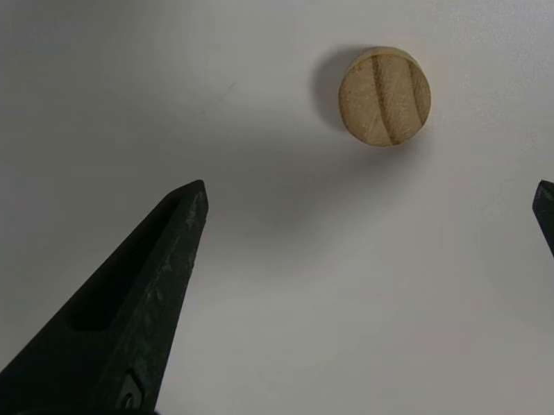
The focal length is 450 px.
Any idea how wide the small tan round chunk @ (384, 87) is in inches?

Approx. 1.2 in.

